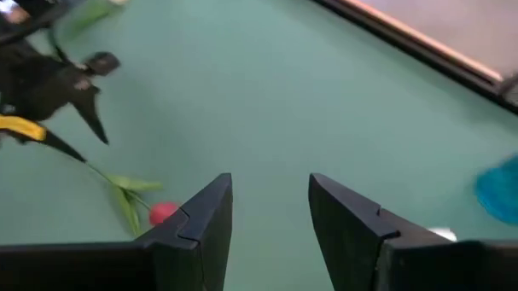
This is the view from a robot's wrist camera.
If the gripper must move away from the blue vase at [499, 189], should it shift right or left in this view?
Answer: left
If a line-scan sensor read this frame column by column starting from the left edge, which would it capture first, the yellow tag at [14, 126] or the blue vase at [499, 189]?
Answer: the yellow tag
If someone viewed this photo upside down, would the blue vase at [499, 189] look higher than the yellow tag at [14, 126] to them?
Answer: yes
